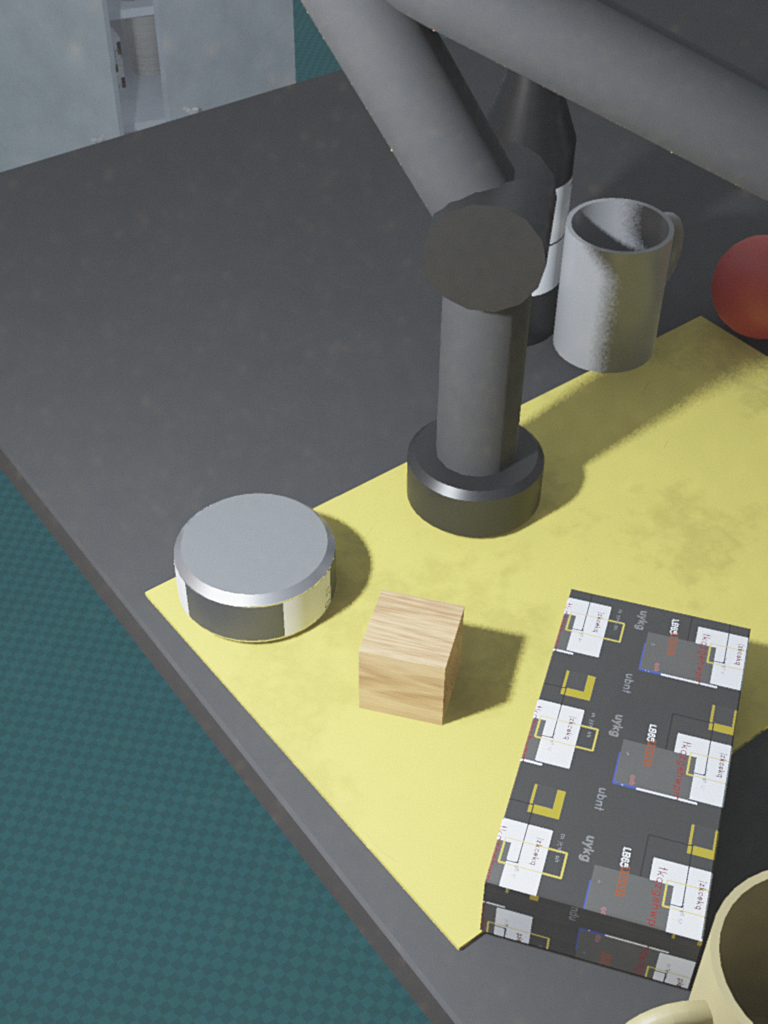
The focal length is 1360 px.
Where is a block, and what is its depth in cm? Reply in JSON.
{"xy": [410, 657], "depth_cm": 64.8}
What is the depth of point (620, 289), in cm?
84.2
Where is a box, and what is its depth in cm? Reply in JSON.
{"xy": [621, 789], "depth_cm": 59.7}
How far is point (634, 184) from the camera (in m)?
1.072
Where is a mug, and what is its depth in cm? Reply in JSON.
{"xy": [614, 283], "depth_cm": 84.0}
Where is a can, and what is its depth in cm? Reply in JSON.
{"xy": [255, 567], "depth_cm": 70.3}
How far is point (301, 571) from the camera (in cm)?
70.1
